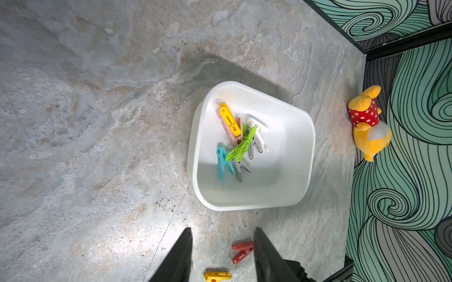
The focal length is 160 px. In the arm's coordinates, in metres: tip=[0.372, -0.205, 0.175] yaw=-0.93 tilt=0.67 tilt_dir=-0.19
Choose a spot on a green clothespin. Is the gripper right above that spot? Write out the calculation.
Green clothespin: pixel (239, 151)
Where the gripper would land: (167, 176)
Gap right in the picture ≈ 0.114 m
Gap up in the picture ≈ 0.032 m
Picture right, in the arm's axes = (cos(yaw), sin(yaw)) = (cos(-0.93), sin(-0.93)) = (0.598, -0.802)
Picture up, in the arm's axes = (-sin(yaw), cos(yaw)) = (0.802, 0.598)
Move = gap right · picture right + gap up · picture up = 0.114 · (0.598, -0.802) + 0.032 · (0.802, 0.598) = (0.094, -0.072) m
Target = tip + move = (0.372, -0.205) + (0.094, -0.072) = (0.466, -0.277) m
Distance to move = √(0.094² + (-0.072)²) = 0.118 m
Lined up (within 0.02 m)? 0.118 ≥ 0.02, so no
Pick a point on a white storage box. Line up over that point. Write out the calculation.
White storage box: pixel (275, 184)
Where the gripper would land: (167, 176)
Gap right in the picture ≈ 0.231 m
Gap up in the picture ≈ -0.044 m
Picture right, in the arm's axes = (cos(yaw), sin(yaw)) = (cos(-0.93), sin(-0.93)) = (0.598, -0.802)
Picture up, in the arm's axes = (-sin(yaw), cos(yaw)) = (0.802, 0.598)
Move = gap right · picture right + gap up · picture up = 0.231 · (0.598, -0.802) + (-0.044) · (0.802, 0.598) = (0.103, -0.212) m
Target = tip + move = (0.372, -0.205) + (0.103, -0.212) = (0.475, -0.417) m
Distance to move = √(0.103² + (-0.212)²) = 0.236 m
Lined up already (within 0.02 m)? 0.236 ≥ 0.02, so no
